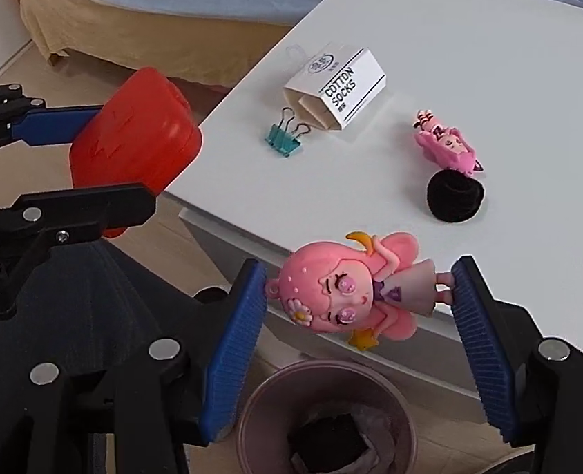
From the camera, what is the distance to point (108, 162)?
0.518 ft

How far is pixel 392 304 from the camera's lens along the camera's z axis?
11.7 cm

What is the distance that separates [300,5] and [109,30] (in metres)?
0.652

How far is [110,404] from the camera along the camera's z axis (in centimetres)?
7.6

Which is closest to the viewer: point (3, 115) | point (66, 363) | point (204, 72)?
point (3, 115)

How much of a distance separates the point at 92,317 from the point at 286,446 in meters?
0.403

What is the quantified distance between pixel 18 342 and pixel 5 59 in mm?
2034

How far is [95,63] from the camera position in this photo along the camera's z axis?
139.0 cm

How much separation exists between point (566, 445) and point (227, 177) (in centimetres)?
29.1

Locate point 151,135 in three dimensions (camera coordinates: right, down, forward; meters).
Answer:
(-0.053, -0.036, 0.150)

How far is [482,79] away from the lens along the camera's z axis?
0.313 metres

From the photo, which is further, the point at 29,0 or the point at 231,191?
the point at 29,0

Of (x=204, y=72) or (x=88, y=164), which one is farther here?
(x=204, y=72)

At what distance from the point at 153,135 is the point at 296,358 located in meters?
0.625

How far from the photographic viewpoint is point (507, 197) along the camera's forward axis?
254mm

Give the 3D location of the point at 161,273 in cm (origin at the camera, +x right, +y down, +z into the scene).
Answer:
(-27.8, 8.4, 88.6)

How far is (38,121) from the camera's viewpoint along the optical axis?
0.174 metres

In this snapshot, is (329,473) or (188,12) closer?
(329,473)

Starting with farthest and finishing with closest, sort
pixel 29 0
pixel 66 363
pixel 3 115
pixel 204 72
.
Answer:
pixel 29 0
pixel 204 72
pixel 66 363
pixel 3 115

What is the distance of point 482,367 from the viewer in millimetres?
86

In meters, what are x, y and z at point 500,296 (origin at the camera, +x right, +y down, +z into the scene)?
(0.119, 0.038, 0.225)

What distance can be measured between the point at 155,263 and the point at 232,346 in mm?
859

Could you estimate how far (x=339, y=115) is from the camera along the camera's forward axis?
295 millimetres
